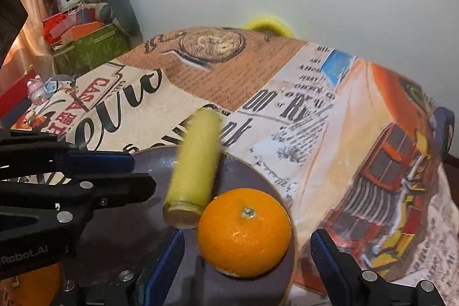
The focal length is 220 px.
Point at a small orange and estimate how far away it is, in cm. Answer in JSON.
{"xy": [243, 233], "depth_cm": 12.7}
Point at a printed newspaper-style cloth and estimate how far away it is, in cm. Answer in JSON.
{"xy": [340, 133], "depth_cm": 23.7}
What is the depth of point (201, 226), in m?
0.14
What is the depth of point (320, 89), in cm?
28.9
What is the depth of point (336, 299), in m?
0.07
